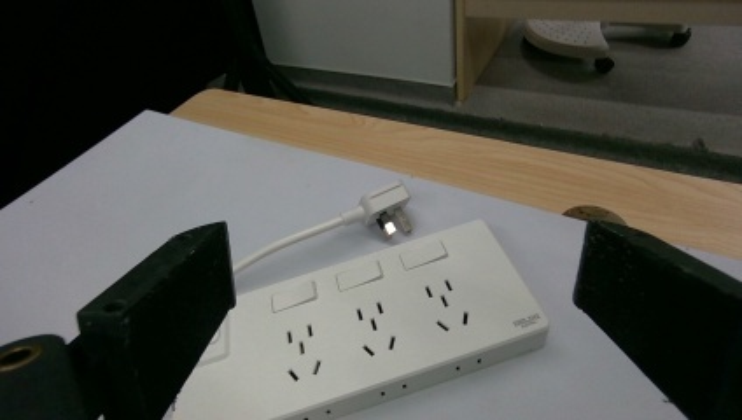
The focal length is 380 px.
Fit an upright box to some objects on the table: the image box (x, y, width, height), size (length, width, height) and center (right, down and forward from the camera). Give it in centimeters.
1. white power plug: [233, 180, 180, 93]; [13.8, 2.0, 3.5]; [-3.5, 2.1, 28.4] cm

